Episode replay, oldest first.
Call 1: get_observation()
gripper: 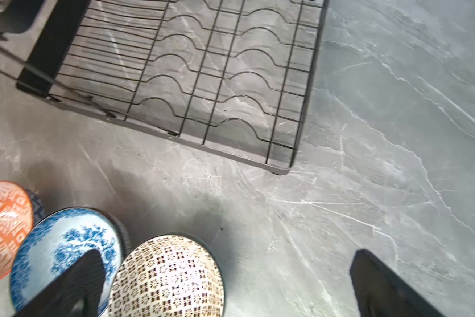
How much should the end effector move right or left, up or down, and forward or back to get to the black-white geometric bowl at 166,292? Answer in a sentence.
In the end effector's own frame, reaching the black-white geometric bowl at 166,292 takes a move of 2.7 inches to the left, 7.4 inches down and 4.0 inches forward.
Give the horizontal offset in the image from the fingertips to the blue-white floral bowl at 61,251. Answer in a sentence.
The arm's lateral step to align the jaws with the blue-white floral bowl at 61,251 is 8.3 inches to the left.
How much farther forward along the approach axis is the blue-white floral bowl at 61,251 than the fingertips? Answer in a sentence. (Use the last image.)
The blue-white floral bowl at 61,251 lies ahead of the gripper tips, along the gripper axis, by 5.8 inches.
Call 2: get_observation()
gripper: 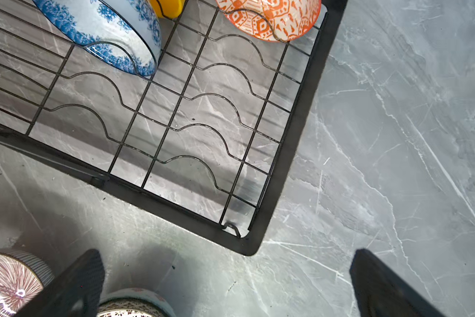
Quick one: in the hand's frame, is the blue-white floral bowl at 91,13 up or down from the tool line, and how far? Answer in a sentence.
In the end effector frame, the vertical misalignment between the approach axis and the blue-white floral bowl at 91,13 is 2.6 inches up.
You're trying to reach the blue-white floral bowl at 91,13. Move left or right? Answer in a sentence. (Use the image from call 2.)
Measured against the claw, the blue-white floral bowl at 91,13 lies left.
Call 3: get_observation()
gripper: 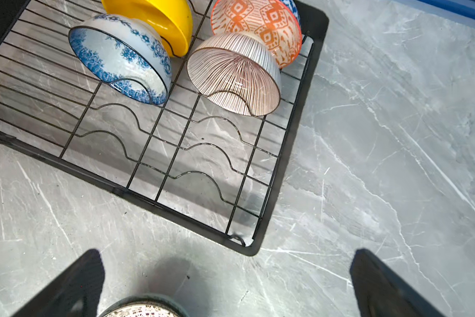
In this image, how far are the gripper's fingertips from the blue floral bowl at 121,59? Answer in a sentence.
The distance separating the blue floral bowl at 121,59 from the fingertips is 11.8 inches.
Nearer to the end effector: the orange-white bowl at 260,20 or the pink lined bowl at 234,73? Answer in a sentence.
Comparing the pink lined bowl at 234,73 with the orange-white bowl at 260,20, the fingertips are nearer to the pink lined bowl.
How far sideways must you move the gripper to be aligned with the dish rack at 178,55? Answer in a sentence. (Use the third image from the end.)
To line the gripper up with the dish rack at 178,55, it needs to move 3.2 inches to the left.
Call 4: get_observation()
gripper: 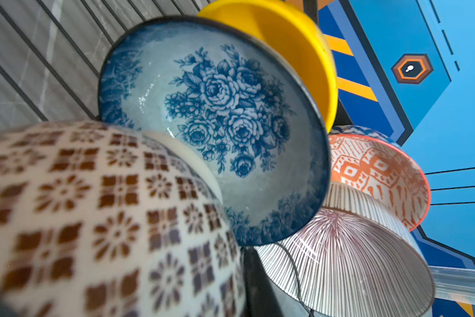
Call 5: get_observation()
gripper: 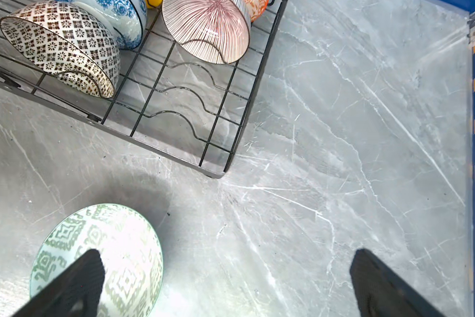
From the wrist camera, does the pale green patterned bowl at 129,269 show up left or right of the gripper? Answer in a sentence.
Relative to the end effector, the pale green patterned bowl at 129,269 falls on the left.
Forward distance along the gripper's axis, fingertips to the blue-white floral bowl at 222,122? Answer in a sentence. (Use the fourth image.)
Along where the gripper points, the separation between its tips and the blue-white floral bowl at 222,122 is 3.2 inches.
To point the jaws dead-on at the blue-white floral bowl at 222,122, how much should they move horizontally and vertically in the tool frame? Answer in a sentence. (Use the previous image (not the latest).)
The horizontal and vertical correction to target the blue-white floral bowl at 222,122 is 0.2 inches to the left and 0.6 inches up.
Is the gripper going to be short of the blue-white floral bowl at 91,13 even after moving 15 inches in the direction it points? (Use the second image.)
no
